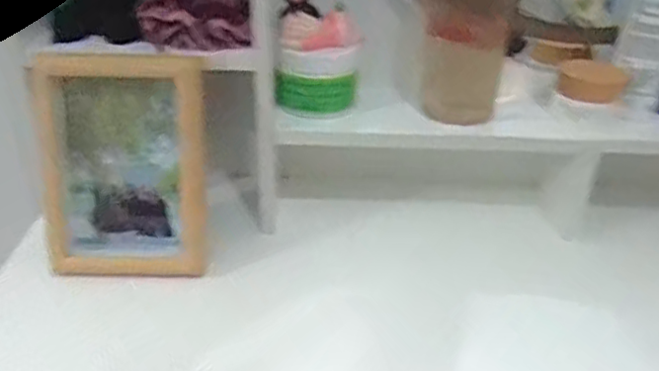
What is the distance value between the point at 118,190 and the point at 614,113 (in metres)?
0.419

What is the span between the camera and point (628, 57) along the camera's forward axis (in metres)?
0.552

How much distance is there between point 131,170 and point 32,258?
105mm

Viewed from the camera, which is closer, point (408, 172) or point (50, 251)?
point (50, 251)

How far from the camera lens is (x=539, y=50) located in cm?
57.5

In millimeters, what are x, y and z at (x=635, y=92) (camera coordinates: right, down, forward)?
(262, -80, 548)

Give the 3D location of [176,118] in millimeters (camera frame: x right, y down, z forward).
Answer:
(-118, -52, 494)

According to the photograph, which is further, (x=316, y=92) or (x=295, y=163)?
(x=295, y=163)

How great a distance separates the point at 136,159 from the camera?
514 millimetres

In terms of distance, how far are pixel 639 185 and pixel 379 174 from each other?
261 mm

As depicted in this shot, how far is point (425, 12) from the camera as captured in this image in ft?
1.916

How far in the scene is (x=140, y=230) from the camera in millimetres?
529

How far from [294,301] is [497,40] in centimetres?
29.1

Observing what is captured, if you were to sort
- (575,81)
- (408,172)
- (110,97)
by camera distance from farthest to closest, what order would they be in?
(408,172), (575,81), (110,97)

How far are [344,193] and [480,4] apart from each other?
23.0cm

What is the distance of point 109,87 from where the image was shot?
49.4 centimetres

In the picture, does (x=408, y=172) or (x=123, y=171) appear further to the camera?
(x=408, y=172)

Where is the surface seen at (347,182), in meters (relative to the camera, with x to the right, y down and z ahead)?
(0.018, -0.003, 0.654)

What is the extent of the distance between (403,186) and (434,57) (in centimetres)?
13.6

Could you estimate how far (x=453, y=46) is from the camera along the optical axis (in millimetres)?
566

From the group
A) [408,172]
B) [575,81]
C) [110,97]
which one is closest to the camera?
[110,97]

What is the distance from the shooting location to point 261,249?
58.5cm

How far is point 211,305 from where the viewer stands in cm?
56.5
